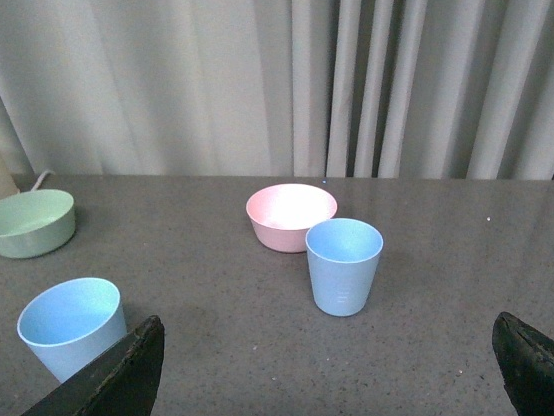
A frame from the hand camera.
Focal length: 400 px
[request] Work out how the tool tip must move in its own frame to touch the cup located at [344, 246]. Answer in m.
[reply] right by 0.046, then down by 0.159, then forward by 0.297
